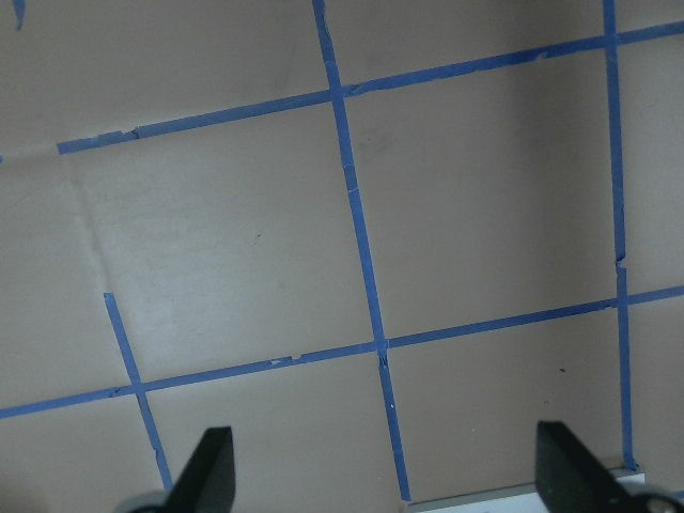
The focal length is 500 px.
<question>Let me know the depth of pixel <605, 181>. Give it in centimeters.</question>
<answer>45.0 cm, roughly.</answer>
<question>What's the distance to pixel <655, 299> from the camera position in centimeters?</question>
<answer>Its depth is about 48.0 cm.</answer>
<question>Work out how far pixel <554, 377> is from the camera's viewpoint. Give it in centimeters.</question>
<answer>That's 50.1 cm.</answer>
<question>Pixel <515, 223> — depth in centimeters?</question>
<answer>45.9 cm, roughly.</answer>
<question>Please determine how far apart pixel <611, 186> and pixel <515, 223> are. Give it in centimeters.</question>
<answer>About 9.2 cm apart.</answer>
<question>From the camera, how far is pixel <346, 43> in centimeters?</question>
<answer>41.6 cm or so.</answer>
